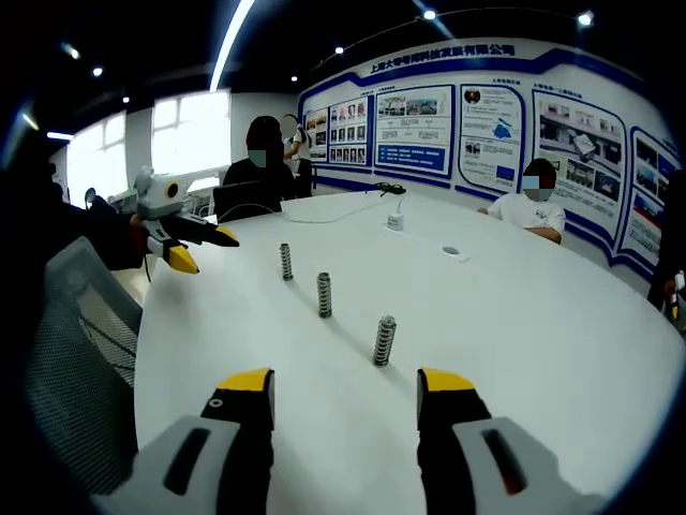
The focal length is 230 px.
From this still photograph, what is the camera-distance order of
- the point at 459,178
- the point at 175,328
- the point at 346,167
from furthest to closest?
the point at 346,167
the point at 459,178
the point at 175,328

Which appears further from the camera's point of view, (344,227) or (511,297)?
(344,227)

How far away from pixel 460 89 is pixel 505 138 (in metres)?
0.681

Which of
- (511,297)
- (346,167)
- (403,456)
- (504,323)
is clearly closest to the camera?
(403,456)

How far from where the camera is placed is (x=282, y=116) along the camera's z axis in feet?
12.725

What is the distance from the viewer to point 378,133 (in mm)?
2544

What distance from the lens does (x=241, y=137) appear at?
3.603m

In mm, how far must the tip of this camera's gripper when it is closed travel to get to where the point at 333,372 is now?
85

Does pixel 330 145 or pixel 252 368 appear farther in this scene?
pixel 330 145

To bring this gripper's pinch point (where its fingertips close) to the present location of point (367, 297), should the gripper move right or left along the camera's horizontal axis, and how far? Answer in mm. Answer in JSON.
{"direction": "right", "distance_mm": 24}

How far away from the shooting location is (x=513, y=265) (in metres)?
0.418

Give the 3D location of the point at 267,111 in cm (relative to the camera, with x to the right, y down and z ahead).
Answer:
(-163.8, -318.7, 364.8)

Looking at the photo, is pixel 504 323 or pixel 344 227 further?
pixel 344 227

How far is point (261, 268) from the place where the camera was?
0.377 metres

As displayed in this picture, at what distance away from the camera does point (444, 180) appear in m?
2.091

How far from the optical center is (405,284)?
0.343m

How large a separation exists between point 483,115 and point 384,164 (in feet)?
4.762

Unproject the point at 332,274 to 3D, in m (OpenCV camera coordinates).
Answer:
(-0.023, 0.014, 0.368)

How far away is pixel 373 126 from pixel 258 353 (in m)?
3.077

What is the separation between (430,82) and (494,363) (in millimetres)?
2668

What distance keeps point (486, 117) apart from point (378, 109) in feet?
4.730

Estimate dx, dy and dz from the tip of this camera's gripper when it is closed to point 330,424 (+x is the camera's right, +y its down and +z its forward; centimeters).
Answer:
(-1.7, 6.6, 2.4)

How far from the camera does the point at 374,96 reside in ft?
7.725

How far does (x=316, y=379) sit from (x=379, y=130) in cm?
300.5

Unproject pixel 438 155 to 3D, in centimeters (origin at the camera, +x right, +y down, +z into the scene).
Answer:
(96.1, -115.8, 202.2)

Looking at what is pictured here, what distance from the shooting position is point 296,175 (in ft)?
7.293

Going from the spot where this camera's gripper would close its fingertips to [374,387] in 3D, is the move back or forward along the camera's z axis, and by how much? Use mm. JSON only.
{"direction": "forward", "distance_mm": 58}
